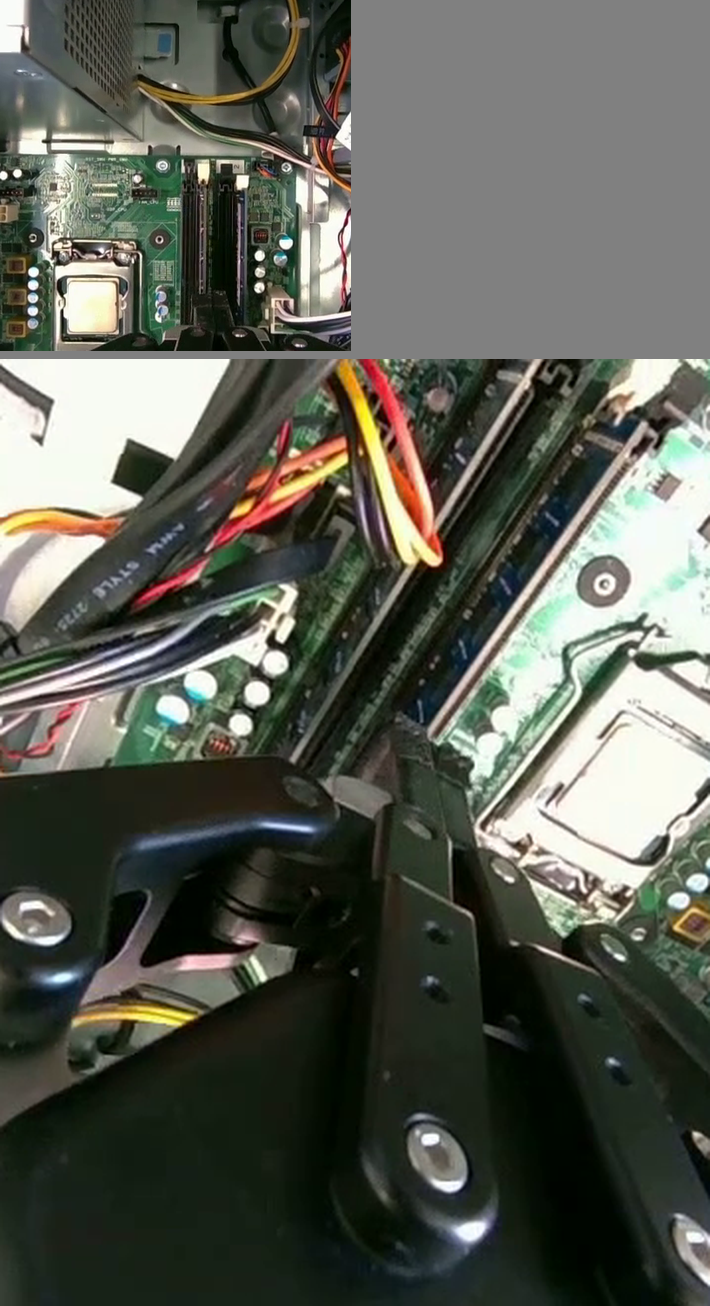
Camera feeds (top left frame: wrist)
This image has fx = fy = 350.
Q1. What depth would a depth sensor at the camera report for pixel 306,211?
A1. ~208 millimeters

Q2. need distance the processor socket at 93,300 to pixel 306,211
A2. ~136 millimeters

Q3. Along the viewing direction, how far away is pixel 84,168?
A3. ~206 millimeters

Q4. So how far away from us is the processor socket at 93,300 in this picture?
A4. ~198 millimeters

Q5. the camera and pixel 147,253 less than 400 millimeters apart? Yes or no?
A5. yes

